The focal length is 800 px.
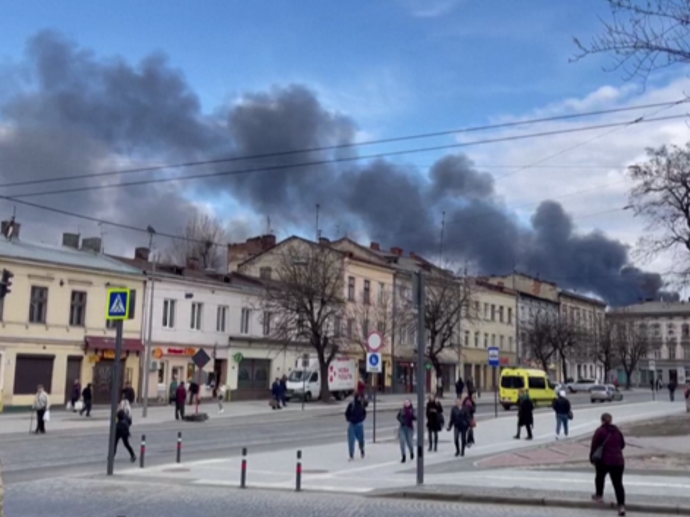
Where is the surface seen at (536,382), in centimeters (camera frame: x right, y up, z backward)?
(1212, -787, -5028)

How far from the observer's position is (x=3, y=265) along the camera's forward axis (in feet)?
133

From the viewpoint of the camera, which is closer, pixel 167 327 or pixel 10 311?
pixel 10 311

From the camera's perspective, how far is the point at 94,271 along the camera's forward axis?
4482 cm

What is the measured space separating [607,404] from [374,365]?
34.9m

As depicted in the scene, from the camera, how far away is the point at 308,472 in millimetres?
18424

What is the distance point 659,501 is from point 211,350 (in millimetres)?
41591

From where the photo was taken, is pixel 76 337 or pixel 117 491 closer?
pixel 117 491

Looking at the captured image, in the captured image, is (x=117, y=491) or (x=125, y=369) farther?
(x=125, y=369)

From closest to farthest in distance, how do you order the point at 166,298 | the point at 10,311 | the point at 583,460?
the point at 583,460 → the point at 10,311 → the point at 166,298

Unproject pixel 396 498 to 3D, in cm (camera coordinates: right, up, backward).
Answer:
(92, -433, -1438)

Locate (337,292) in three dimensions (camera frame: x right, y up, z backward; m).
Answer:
(-0.53, -2.42, -57.42)

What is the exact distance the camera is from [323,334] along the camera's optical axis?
52279 millimetres

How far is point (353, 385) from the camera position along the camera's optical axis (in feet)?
186

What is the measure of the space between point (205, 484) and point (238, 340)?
127 feet

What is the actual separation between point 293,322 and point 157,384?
9.53 meters

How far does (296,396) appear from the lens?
176 feet

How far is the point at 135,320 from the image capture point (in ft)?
155

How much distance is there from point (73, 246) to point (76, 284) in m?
9.24

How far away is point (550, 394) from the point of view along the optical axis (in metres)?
51.0

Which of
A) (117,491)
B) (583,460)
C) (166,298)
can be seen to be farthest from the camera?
(166,298)

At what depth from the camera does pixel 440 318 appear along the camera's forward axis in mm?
63780

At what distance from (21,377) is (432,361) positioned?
107ft
